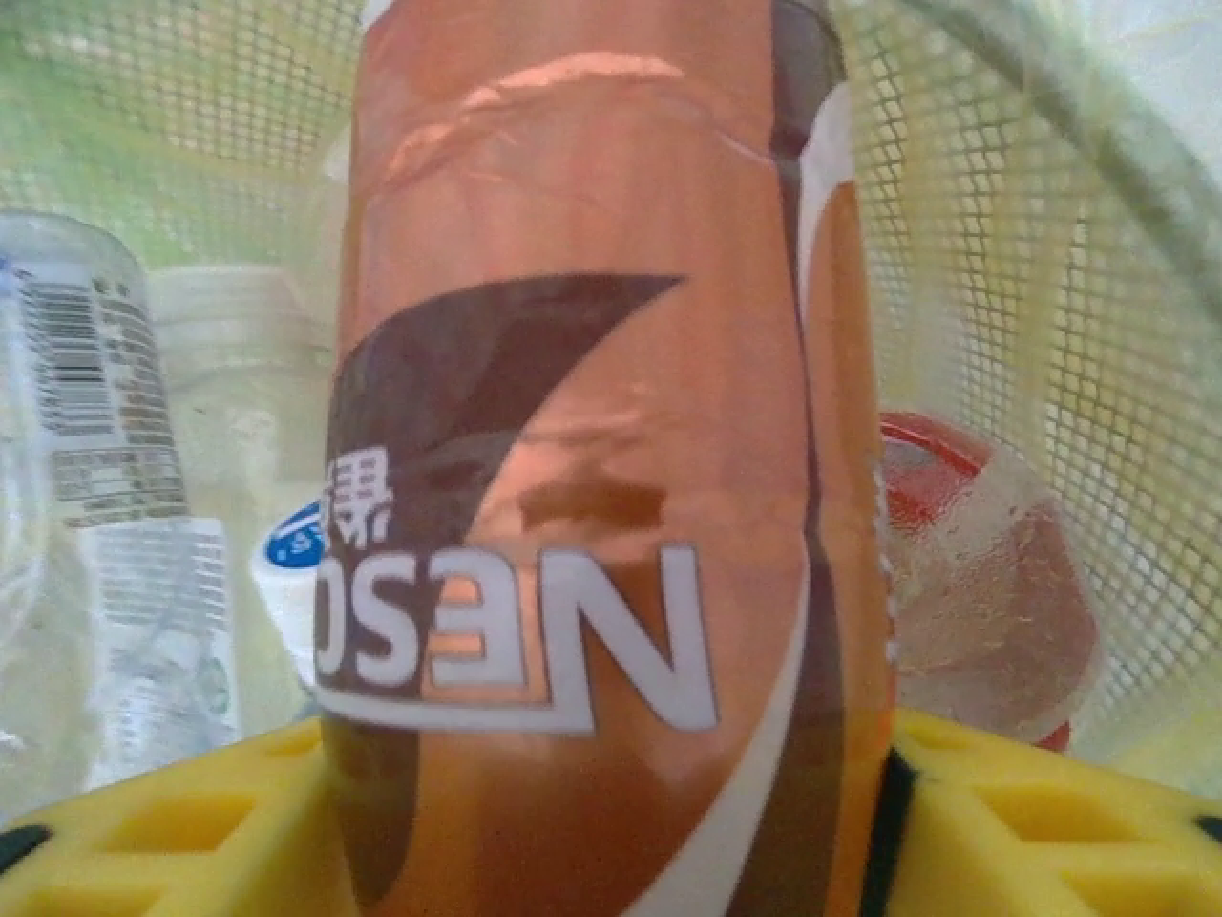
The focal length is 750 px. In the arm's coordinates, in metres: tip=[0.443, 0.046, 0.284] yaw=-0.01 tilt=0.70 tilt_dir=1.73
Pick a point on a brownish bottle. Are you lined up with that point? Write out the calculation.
Brownish bottle: pixel (604, 629)
Spot straight below the gripper: (614, 744)
Offset right in the image ≈ 0.005 m
Offset up in the image ≈ 0.013 m
Image right, in the arm's axes = (cos(yaw), sin(yaw)) = (cos(-0.01), sin(-0.01)) = (1.000, -0.010)
Image up, in the arm's axes = (-sin(yaw), cos(yaw)) = (0.010, 1.000)
Move = offset right · image right + offset up · image up = 0.005 · (1.000, -0.010) + 0.013 · (0.010, 1.000) = (0.005, 0.013) m
New position = tip + move = (0.443, 0.046) + (0.005, 0.013) = (0.448, 0.059) m
Distance to move = √(0.005² + 0.013²) = 0.014 m
Lined up (within 0.02 m)? 0.014 < 0.02, so yes
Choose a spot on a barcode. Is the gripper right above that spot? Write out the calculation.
Barcode: pixel (79, 409)
Spot straight below the gripper: (614, 744)
Offset right in the image ≈ -0.092 m
Offset up in the image ≈ 0.051 m
Image right, in the arm's axes = (cos(yaw), sin(yaw)) = (cos(-0.01), sin(-0.01)) = (1.000, -0.010)
Image up, in the arm's axes = (-sin(yaw), cos(yaw)) = (0.010, 1.000)
Move = offset right · image right + offset up · image up = -0.092 · (1.000, -0.010) + 0.051 · (0.010, 1.000) = (-0.091, 0.052) m
New position = tip + move = (0.443, 0.046) + (-0.091, 0.052) = (0.352, 0.098) m
Distance to move = √((-0.091)² + 0.052²) = 0.105 m
Lined up (within 0.02 m)? 0.105 ≥ 0.02, so no
